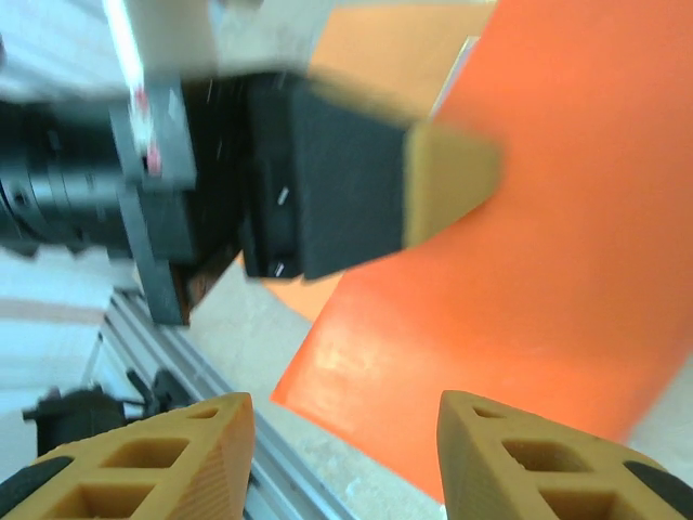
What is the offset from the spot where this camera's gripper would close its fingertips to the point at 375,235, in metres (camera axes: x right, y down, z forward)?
(0.008, -0.040, 0.031)

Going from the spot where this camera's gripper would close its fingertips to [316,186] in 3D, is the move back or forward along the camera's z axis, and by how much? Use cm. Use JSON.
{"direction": "forward", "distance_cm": 2.7}

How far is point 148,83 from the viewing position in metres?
0.094

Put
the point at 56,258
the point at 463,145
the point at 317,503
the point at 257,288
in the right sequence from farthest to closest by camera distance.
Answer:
the point at 56,258
the point at 257,288
the point at 317,503
the point at 463,145

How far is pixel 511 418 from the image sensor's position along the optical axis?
77mm

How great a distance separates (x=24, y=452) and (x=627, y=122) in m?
0.417

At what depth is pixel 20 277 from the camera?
57.1cm

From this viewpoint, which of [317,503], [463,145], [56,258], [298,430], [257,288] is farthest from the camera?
[56,258]

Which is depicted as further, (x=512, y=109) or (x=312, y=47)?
(x=312, y=47)

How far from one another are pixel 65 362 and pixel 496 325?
706mm

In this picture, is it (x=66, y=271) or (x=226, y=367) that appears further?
(x=66, y=271)

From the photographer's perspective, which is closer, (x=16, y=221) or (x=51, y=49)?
(x=16, y=221)

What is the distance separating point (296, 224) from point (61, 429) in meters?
0.326

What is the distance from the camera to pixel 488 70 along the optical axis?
0.131 meters

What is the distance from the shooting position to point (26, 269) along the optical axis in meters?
0.573

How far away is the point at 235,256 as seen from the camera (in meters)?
0.141

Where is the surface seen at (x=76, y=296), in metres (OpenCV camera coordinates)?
(-0.396, 0.058, 0.626)

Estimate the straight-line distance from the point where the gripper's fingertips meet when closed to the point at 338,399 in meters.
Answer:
0.071

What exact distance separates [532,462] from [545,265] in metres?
0.078

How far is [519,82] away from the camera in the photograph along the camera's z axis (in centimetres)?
12.9

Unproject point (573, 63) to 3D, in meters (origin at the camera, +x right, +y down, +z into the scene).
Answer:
(0.068, -0.057, 0.125)

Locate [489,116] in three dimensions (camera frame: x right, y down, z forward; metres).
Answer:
(0.046, -0.044, 0.133)

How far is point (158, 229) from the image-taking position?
0.105m

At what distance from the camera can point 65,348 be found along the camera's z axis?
0.639 meters

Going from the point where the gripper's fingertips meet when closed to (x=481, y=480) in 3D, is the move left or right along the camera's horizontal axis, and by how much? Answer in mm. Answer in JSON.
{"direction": "right", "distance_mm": 21}

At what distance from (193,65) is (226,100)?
0.083 ft

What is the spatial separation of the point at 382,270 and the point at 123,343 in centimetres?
56.7
